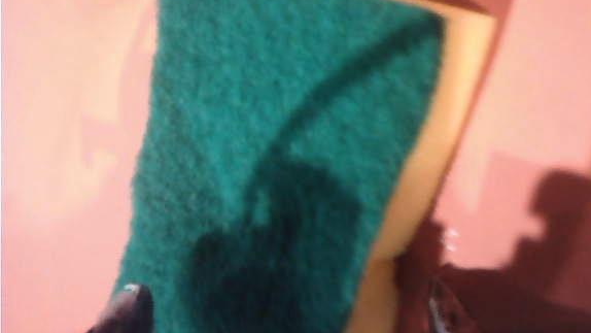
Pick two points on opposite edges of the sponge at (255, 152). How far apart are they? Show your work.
Actual size ≈ 7.1 cm
Edges: (145, 136), (441, 179)
Size in the image = √((441 − 145)² + (179 − 136)²) = 299 px
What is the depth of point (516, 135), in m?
0.096
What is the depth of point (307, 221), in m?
0.092
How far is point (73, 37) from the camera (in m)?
0.180
